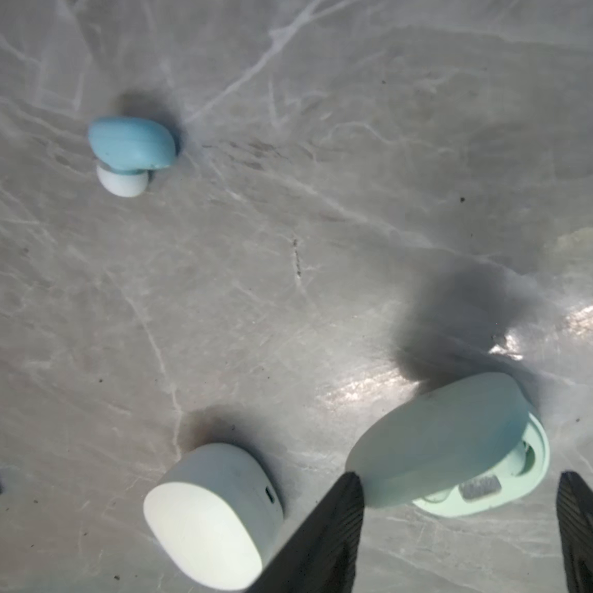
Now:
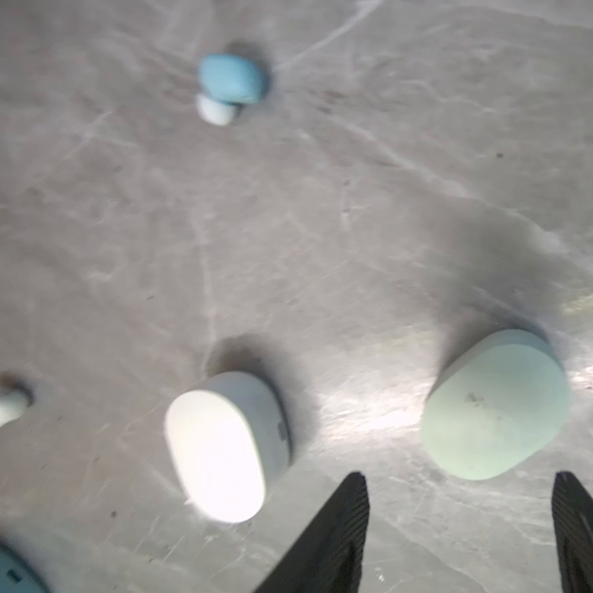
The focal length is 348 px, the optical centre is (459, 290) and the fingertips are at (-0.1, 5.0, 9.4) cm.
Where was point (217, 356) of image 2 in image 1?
[188, 428]
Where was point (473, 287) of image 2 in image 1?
[449, 338]
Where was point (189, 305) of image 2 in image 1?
[145, 383]
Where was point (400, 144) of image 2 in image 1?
[347, 196]
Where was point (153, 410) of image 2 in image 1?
[132, 485]
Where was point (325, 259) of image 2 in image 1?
[285, 325]
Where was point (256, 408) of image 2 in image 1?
[237, 485]
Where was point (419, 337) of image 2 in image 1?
[399, 391]
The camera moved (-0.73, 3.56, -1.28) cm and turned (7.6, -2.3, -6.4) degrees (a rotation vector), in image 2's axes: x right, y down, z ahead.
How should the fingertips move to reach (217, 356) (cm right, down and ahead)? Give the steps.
Same point in image 1: (188, 428)
Lens distortion: small
With the camera's turn undone = (188, 428) rotated by (-7.6, 2.3, 6.4) degrees = (179, 447)
Shift in y = 447 - 356 = 91 px
Pixels from centre = 447 - 290 = 157 px
Depth = (focal length * move down - pixels from centre * move ahead) / shift = (348 * 3.56 - 157 * (-1.28)) / 91 = (1238.88 - (-200.96)) / 91 = 1439.84 / 91 = 15.8 cm
Right of the camera ~ -11.0 cm
Down from the camera ~ 2.8 cm
From the fingertips = (right, down, depth) - fingertips = (-11.0, 2.8, 15.8) - (-0.1, 5.0, 9.4) = (-10.9, -2.2, 6.4) cm
Between the fingers? no
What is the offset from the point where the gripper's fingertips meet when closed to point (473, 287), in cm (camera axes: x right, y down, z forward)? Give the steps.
Same point in image 1: (449, 338)
Lens distortion: small
With the camera's turn undone = (449, 338) rotated by (-7.6, 2.3, 6.4) degrees = (455, 385)
Shift in y = 385 - 287 = 98 px
Pixels from centre = 385 - 290 = 95 px
Depth = (focal length * move down - pixels from centre * move ahead) / shift = (348 * 3.56 - 95 * (-1.28)) / 98 = (1238.88 - (-121.6)) / 98 = 1360.48 / 98 = 13.9 cm
Right of the camera = (x - centre x) * depth / focal length = (473 - 459) * 13.9 / 348 = 0.6 cm
Down from the camera = (y - centre y) * depth / focal length = (287 - 290) * 13.9 / 348 = -0.1 cm
From the fingertips = (right, down, depth) - fingertips = (0.6, -0.1, 13.9) - (-0.1, 5.0, 9.4) = (0.7, -5.1, 4.5) cm
Between the fingers? no
